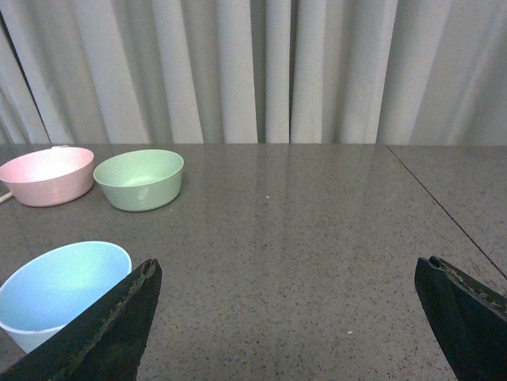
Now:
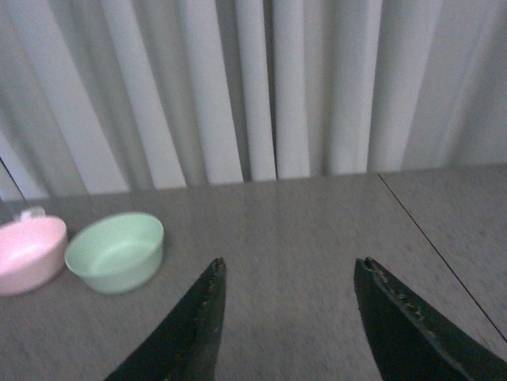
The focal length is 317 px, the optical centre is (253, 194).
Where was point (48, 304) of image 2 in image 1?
[74, 216]
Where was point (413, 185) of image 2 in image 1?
[420, 155]
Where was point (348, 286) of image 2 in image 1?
[352, 221]
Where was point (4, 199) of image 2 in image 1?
[32, 140]
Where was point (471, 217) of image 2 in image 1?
[473, 181]
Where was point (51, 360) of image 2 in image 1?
hidden
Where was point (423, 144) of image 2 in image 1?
[431, 117]
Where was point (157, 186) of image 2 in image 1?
[175, 141]
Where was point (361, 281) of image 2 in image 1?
on the gripper
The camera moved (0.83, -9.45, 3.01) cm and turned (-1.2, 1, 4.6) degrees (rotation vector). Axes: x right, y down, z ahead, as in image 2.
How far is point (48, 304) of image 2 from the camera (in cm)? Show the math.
Match in image 1: (74, 216)
Lens distortion: small
With the camera's turn undone = (74, 216) rotated by (1.2, -1, -4.6) degrees = (69, 224)
Parallax in y = 224 − 304 = -80 px
Pixels from centre = 224 − 194 = 30 px
Depth = (focal length × move down − pixels from centre × move ahead) / parallax = (317 × (-9.45) − 30 × 3.01) / (-80) = (-2995.65 − 90.3) / (-80) = -3085.95 / (-80) = 38.6 cm
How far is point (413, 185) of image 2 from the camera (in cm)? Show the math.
Match in image 1: (420, 155)
Lens distortion: small
With the camera's turn undone = (420, 155) rotated by (1.2, -1, -4.6) degrees = (410, 136)
Parallax in y = 136 − 185 = -49 px
Pixels from centre = 136 − 194 = -58 px
Depth = (focal length × move down − pixels from centre × move ahead) / parallax = (317 × (-9.45) − (-58) × 3.01) / (-49) = (-2995.65 − (-174.58)) / (-49) = -2821.07 / (-49) = 57.6 cm
